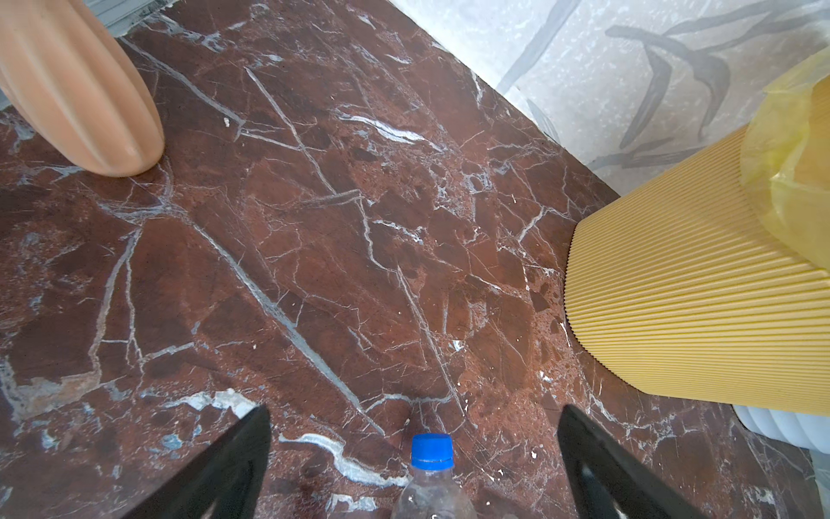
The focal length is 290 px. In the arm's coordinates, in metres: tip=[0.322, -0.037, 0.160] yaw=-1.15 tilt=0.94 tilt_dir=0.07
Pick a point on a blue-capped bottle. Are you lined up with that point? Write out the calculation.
Blue-capped bottle: at (430, 449)
Spot straight below the gripper: (324, 404)
Gap right in the picture ≈ 0.068 m
Gap up in the picture ≈ -0.027 m
Picture right, in the arm's axes = (cos(yaw), sin(yaw)) = (cos(-1.15), sin(-1.15)) = (0.408, -0.913)
Picture up, in the arm's axes = (-sin(yaw), cos(yaw)) = (0.913, 0.408)
Move = gap right × picture right + gap up × picture up = 0.068 × (0.408, -0.913) + (-0.027) × (0.913, 0.408) = (0.003, -0.073) m
Goal = tip + move = (0.322, -0.037) + (0.003, -0.073) = (0.325, -0.110) m
Length of the move = √(0.003² + (-0.073)²) = 0.073 m
Lined up (within 0.02 m)? 0.073 ≥ 0.02, so no
